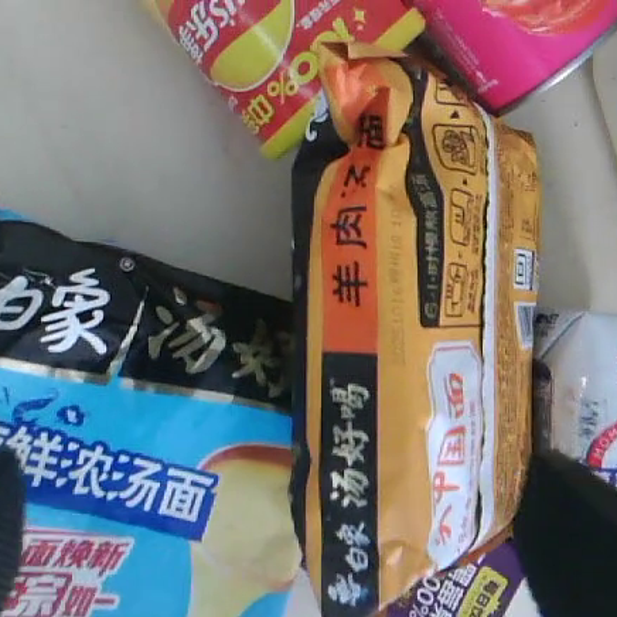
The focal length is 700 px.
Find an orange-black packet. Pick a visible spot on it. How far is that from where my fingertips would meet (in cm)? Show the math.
Where the fingertips would meet: at (281, 496), depth ≈ 12.0 cm
Orange-black packet: at (415, 326), depth ≈ 18.5 cm
Forward = object depth - fingertip depth = 18.5 - 12.0 = 6.5 cm
Right of the fingertips ≈ 3.5 cm
Down from the fingertips ≈ -2.8 cm
Total distance = √(forward² + right² + down²) = √(6.5² + 3.5² + (-2.8)²) = 7.9 cm
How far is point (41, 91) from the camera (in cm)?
25.6
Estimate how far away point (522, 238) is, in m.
0.254
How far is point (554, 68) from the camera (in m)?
0.244
